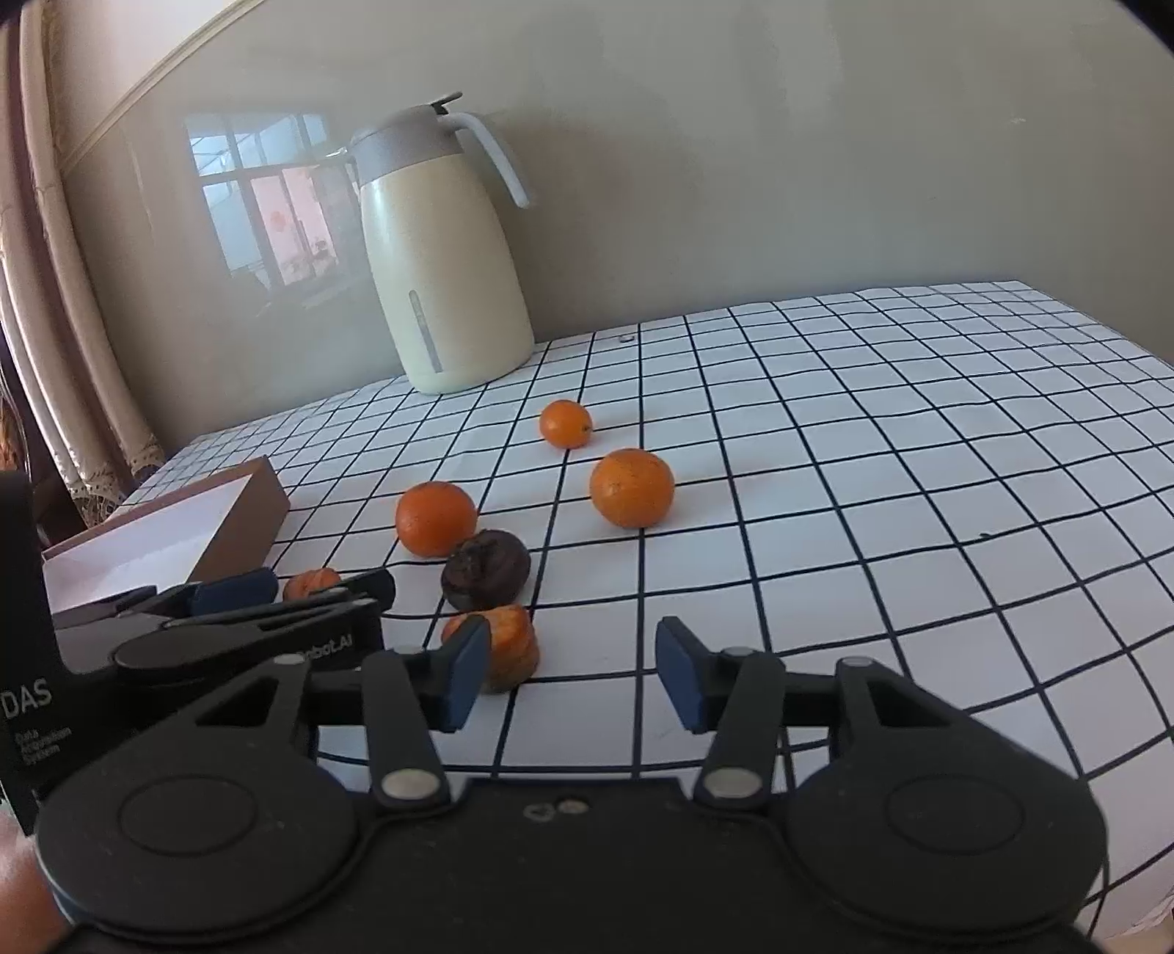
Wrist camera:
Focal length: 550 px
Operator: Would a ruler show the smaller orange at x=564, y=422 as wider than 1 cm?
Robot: yep
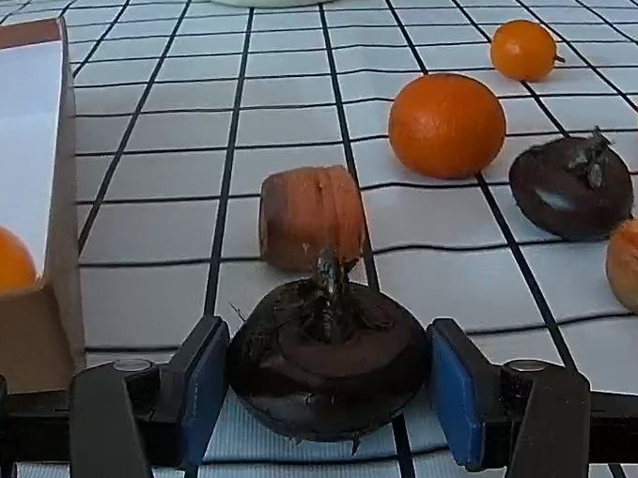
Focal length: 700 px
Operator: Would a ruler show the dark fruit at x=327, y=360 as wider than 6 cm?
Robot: nope
